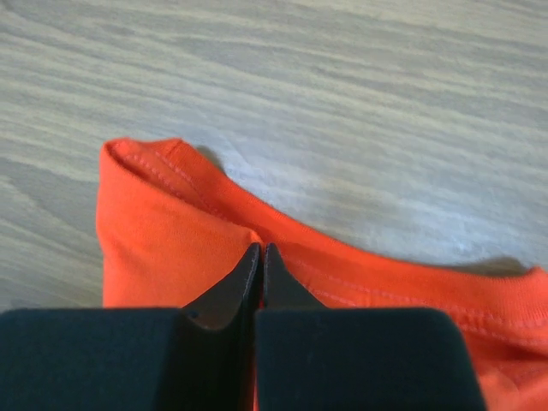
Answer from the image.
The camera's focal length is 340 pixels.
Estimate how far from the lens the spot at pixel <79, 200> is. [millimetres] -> About 184 mm from the camera.
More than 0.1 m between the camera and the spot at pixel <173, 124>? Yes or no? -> Yes
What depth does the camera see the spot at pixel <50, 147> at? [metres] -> That's 0.187 m.
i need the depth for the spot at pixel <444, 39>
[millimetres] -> 152 mm or so.
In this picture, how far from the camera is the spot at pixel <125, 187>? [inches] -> 6.4 in or so.
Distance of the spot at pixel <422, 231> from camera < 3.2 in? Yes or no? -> No
